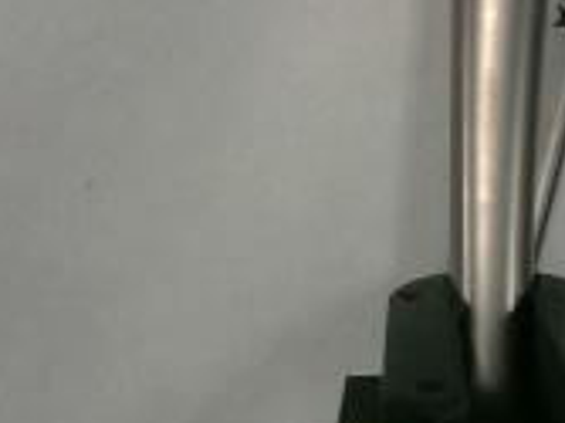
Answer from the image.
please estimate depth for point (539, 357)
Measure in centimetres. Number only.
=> 8.4
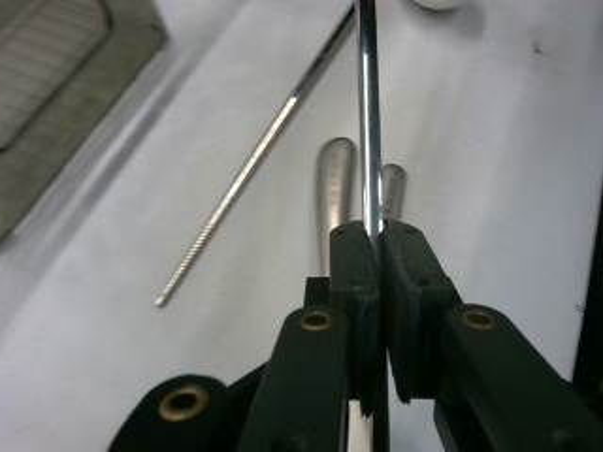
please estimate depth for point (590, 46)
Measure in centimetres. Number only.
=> 21.7
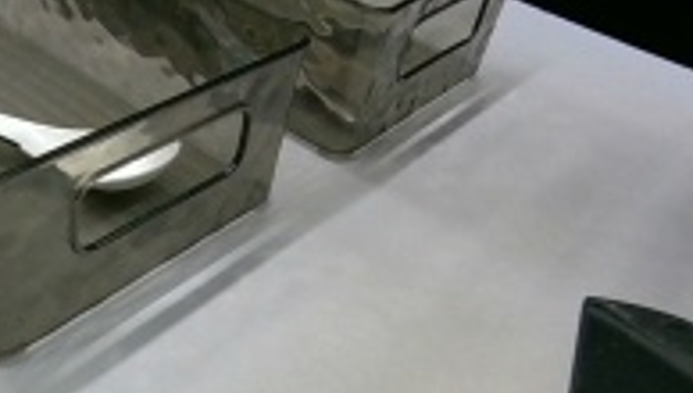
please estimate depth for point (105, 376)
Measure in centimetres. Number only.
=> 24.3
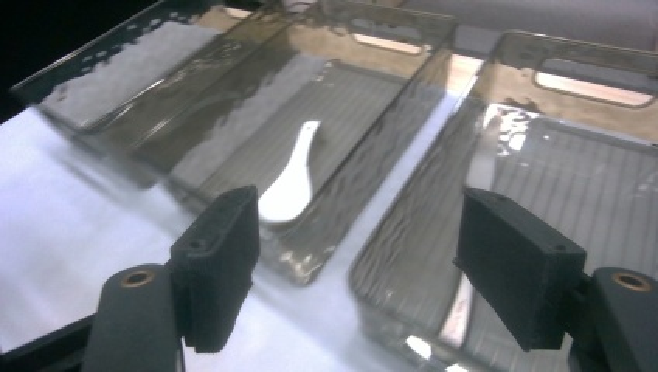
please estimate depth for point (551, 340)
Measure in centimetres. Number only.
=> 7.2
